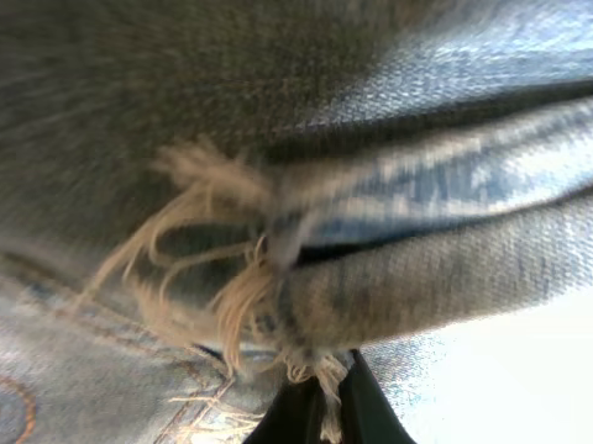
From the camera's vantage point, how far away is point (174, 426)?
9.9cm

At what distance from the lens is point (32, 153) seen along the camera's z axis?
7.1cm

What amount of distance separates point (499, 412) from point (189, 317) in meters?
0.090

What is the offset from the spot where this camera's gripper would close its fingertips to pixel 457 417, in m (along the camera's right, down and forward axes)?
(0.037, 0.021, 0.013)

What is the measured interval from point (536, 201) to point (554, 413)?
0.250 feet

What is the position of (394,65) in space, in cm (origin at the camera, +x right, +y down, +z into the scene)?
(1.7, -2.7, 6.9)

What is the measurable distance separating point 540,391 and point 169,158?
4.42 inches

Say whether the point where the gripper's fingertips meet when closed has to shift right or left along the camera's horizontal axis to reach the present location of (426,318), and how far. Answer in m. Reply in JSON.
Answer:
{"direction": "right", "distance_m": 0.019}

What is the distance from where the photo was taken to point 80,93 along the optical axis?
2.68 inches

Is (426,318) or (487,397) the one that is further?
(487,397)

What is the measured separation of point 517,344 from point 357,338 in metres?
0.044

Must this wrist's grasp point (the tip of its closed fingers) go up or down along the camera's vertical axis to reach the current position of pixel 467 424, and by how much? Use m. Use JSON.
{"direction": "down", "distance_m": 0.024}

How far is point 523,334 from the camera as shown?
0.093 m

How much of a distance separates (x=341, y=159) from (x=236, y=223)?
0.024 meters

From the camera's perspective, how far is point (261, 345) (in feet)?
0.282

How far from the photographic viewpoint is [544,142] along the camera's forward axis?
6.9cm

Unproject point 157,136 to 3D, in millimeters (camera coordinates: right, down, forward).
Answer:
(-24, -15, 73)

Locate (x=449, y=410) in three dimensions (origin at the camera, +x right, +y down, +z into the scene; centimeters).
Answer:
(4.2, 5.2, 10.6)

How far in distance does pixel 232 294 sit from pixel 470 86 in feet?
0.199

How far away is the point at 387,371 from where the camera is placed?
3.75 inches

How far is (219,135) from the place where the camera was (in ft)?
0.241

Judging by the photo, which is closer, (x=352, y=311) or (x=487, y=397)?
(x=352, y=311)

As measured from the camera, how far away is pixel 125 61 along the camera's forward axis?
0.066 m

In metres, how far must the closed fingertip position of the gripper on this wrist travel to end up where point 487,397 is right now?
0.047
